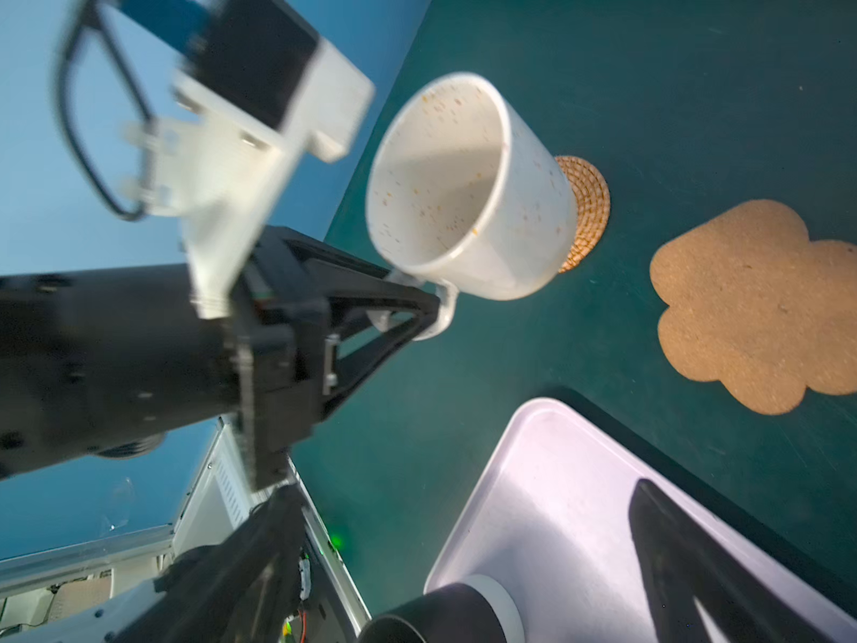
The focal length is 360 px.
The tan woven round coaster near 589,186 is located 285mm from the end effector's fingertips.
